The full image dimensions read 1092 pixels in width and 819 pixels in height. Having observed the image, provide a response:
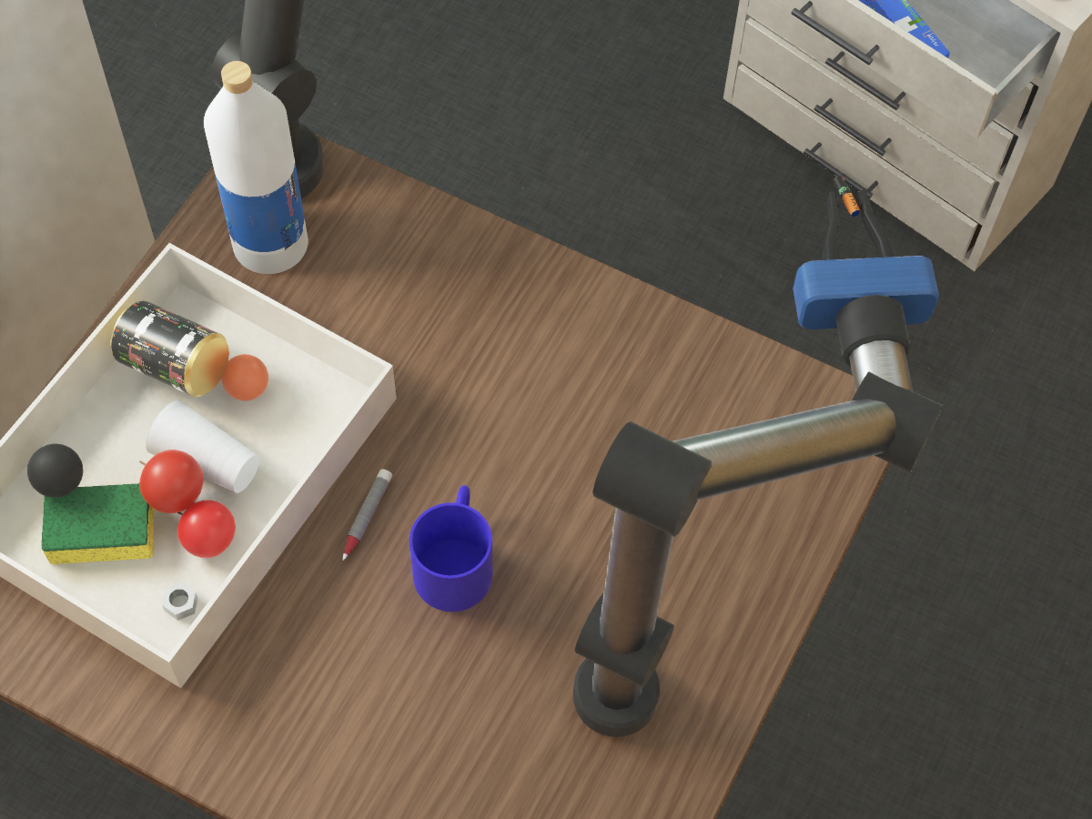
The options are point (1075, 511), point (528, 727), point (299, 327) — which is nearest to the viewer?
point (528, 727)

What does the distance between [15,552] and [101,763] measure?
2.976 ft

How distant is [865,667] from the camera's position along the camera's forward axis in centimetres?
284.7

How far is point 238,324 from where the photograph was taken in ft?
6.806

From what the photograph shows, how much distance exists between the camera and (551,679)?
188.1cm

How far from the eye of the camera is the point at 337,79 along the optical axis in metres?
3.381

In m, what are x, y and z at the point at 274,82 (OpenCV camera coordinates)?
(-0.296, -0.357, 1.983)

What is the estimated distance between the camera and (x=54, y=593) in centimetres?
184.4

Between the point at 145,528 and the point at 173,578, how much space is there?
6.2 centimetres

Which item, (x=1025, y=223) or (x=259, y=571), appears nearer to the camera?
(x=259, y=571)

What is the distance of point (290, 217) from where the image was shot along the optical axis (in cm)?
204.1

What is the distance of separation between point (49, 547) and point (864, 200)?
903 millimetres

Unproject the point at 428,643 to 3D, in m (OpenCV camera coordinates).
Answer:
(-0.123, 0.244, 1.897)

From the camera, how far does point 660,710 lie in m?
1.868

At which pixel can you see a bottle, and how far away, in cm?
(256, 173), 194.0 cm

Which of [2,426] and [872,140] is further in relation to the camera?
[872,140]

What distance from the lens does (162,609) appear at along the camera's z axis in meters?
1.906

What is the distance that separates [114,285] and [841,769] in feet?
4.290

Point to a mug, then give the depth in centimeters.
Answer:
(451, 553), 194.2 centimeters
